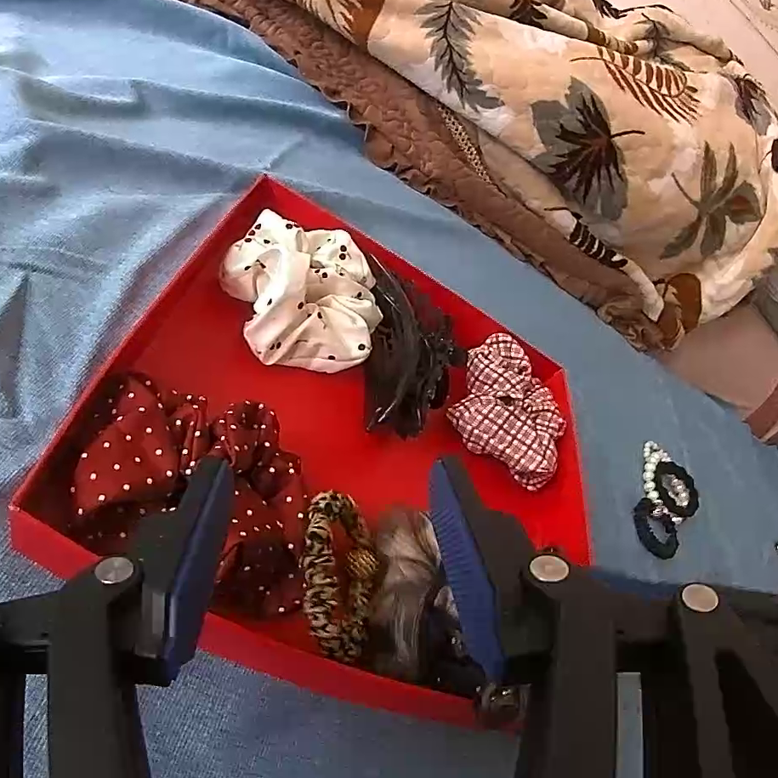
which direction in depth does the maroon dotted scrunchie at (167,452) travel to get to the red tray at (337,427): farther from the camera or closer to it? farther
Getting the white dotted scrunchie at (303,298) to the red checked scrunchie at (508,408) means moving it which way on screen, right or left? right
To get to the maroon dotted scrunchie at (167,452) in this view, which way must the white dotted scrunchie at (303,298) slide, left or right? left
